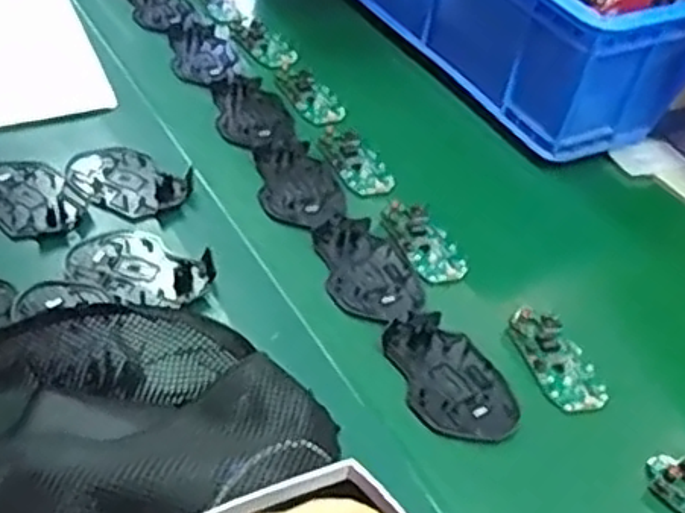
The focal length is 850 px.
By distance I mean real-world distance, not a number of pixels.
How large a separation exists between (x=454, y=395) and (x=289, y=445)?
0.537 feet

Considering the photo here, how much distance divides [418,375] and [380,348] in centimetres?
3.5

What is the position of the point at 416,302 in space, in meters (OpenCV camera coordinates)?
(0.056, 0.038, 0.672)

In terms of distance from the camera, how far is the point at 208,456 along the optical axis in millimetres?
471

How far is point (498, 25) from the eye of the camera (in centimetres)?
84.2

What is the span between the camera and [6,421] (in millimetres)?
515

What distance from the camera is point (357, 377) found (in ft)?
1.94

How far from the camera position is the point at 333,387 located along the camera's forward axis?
0.58m

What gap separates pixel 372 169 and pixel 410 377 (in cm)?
25.5

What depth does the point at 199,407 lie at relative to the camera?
50.6 centimetres

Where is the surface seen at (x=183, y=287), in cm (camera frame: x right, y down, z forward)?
(-12.3, 2.5, 63.7)

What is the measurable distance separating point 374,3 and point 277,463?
684 millimetres

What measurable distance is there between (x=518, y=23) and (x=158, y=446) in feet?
1.76

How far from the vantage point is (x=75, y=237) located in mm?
674

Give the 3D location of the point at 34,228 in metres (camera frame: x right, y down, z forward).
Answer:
(-0.253, -0.022, 0.675)

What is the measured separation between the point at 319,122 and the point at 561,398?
37.4 centimetres

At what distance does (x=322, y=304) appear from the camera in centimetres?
64.3

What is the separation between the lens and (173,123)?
2.667ft
